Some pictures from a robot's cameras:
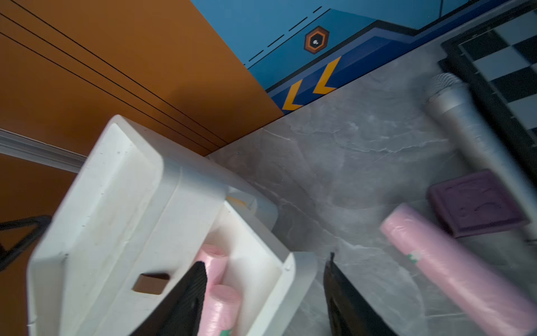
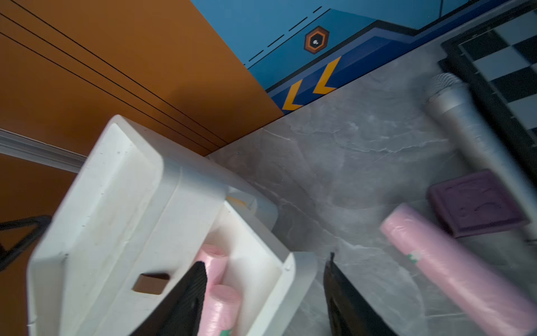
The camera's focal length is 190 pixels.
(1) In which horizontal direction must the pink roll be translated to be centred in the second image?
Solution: left
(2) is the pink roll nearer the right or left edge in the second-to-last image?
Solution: right
